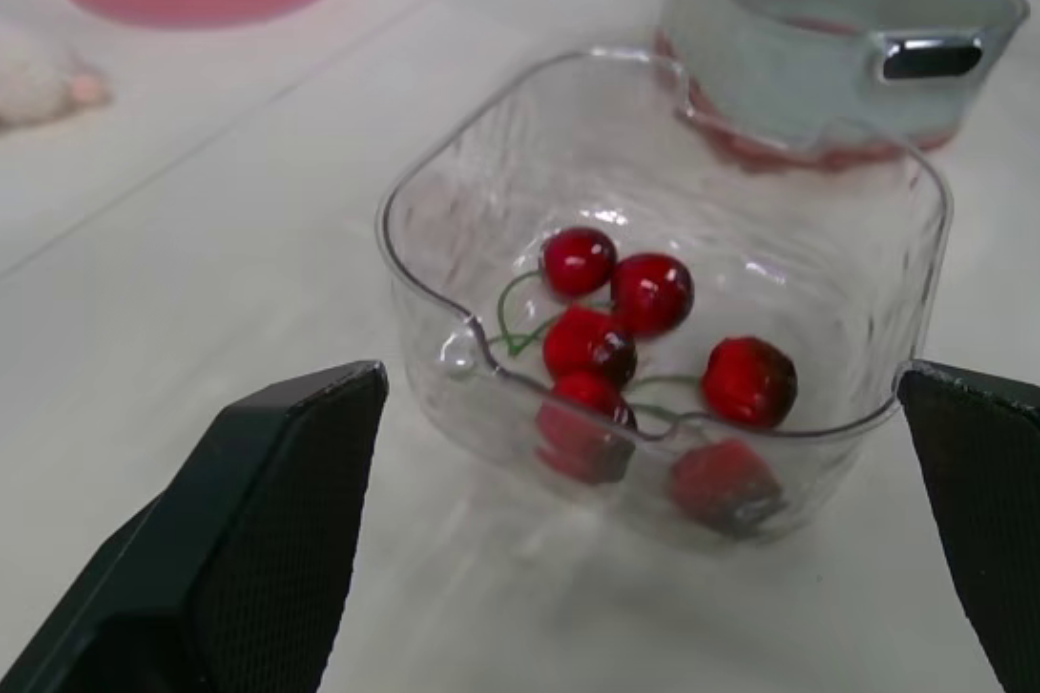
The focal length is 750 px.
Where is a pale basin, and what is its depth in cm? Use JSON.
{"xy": [781, 52], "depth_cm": 31.8}
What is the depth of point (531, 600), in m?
0.213
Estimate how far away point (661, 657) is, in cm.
20.5
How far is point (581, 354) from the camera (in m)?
0.248
